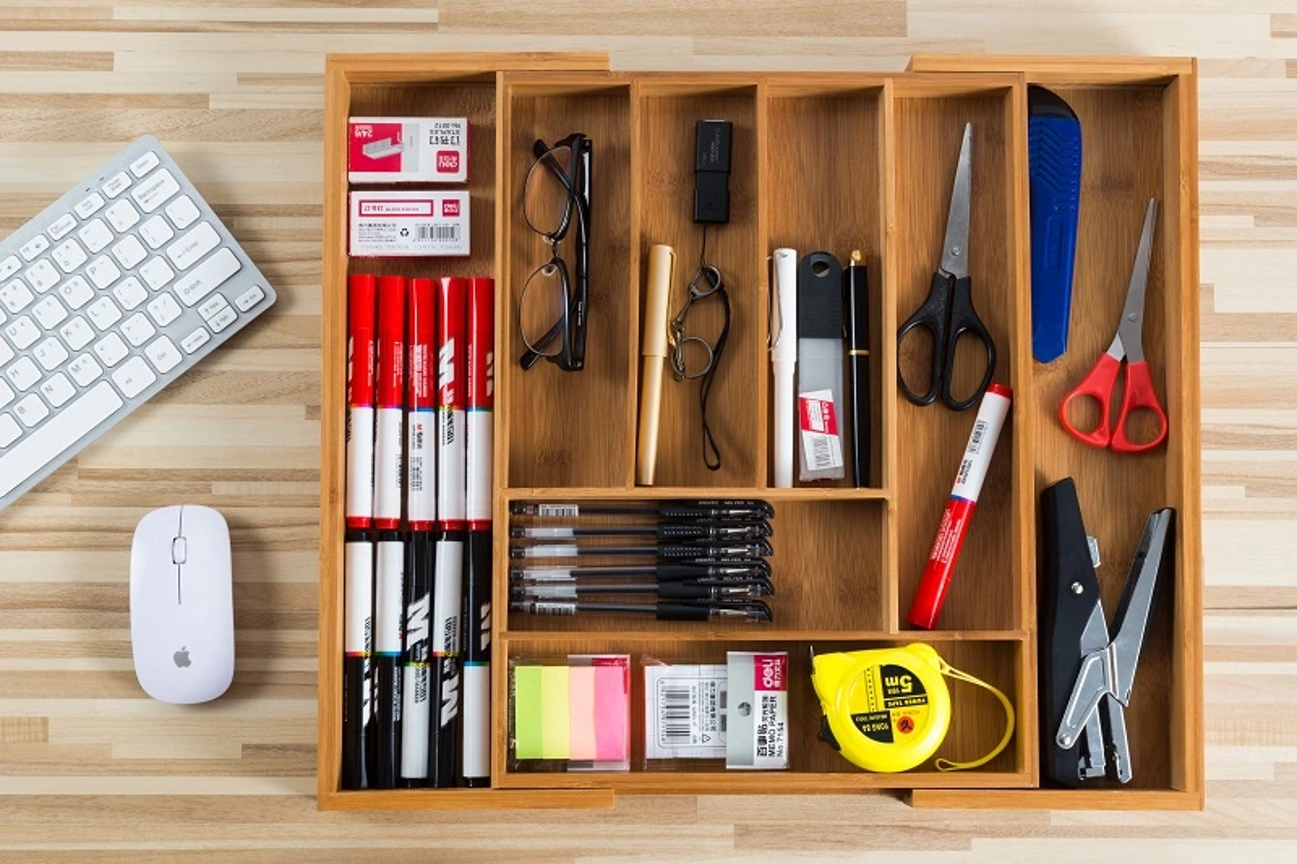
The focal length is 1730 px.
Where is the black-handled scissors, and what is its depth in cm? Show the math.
Position in the image: (952, 299)
Edge pixels: (942, 402), (968, 124)
Span in the image = √((968 − 942)² + (402 − 124)²) = 279 px
Physical span ≈ 16.1 cm
Depth = focal length × physical span ÷ span in the image = 1730 × 16.1 ÷ 279 = 99.8 cm
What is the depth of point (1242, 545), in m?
1.028
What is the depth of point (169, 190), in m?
1.021
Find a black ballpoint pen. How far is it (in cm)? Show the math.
Position in the image: (659, 509)
Edge pixels: (509, 509), (772, 509)
Span in the image = 772 − 509 = 263 px
Physical span ≈ 14.9 cm
Depth = focal length × physical span ÷ span in the image = 1730 × 14.9 ÷ 263 = 98.0 cm
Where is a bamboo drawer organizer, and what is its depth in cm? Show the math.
Position in the image: (824, 534)
Edge pixels: (325, 177), (1200, 553)
Span in the image = √((1200 − 325)² + (553 − 177)²) = 952 px
Physical span ≈ 55.2 cm
Depth = focal length × physical span ÷ span in the image = 1730 × 55.2 ÷ 952 = 100.3 cm
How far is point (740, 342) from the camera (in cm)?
100.7
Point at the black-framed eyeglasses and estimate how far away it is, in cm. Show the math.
Position in the image: (553, 276)
Edge pixels: (553, 362), (565, 138)
Span in the image = √((565 − 553)² + (362 − 138)²) = 224 px
Physical span ≈ 13.0 cm
Depth = focal length × physical span ÷ span in the image = 1730 × 13.0 ÷ 224 = 100.4 cm
